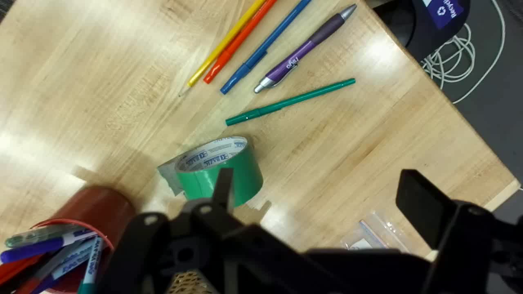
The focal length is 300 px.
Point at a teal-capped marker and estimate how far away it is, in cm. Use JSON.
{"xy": [260, 111], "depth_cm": 33.7}
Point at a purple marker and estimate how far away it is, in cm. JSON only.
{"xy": [275, 76], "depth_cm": 32.0}
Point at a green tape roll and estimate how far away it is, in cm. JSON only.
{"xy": [189, 172], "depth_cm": 27.8}
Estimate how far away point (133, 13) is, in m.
0.296
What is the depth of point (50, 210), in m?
0.356
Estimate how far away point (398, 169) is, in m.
0.388
